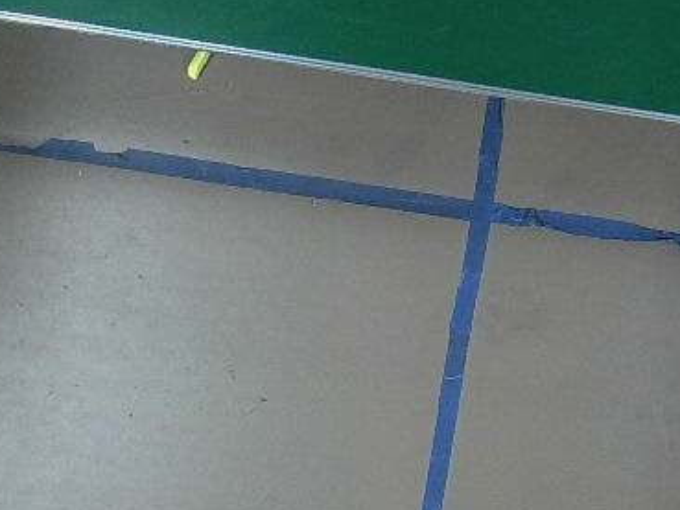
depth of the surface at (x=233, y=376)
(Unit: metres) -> 0.436 metres.
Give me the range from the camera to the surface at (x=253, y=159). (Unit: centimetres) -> 42.6 centimetres.
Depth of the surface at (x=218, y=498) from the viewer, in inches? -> 17.4 inches.
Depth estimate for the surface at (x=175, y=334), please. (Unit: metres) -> 0.436 metres.
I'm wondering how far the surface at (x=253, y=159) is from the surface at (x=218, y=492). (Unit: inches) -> 6.8 inches.
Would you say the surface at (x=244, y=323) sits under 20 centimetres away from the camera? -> No.
